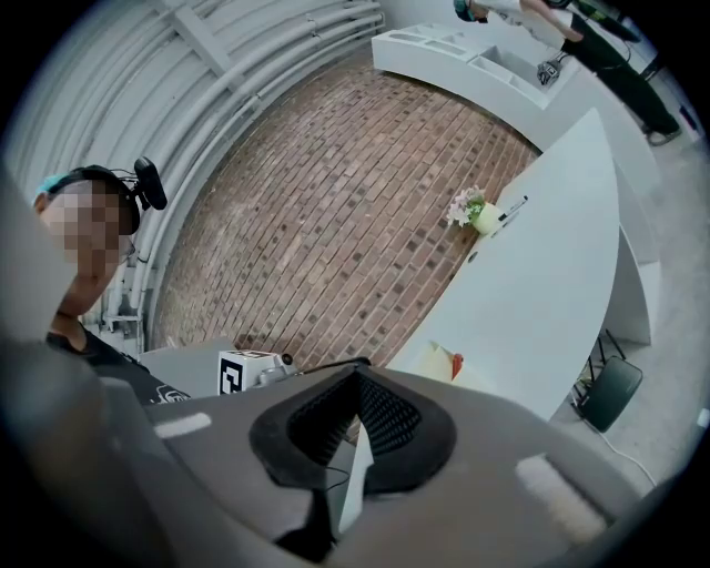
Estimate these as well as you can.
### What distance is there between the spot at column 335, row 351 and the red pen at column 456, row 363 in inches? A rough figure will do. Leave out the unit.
25

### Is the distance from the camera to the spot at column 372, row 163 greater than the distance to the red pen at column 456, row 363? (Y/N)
Y

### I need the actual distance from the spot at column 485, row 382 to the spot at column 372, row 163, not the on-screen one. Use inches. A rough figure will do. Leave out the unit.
37

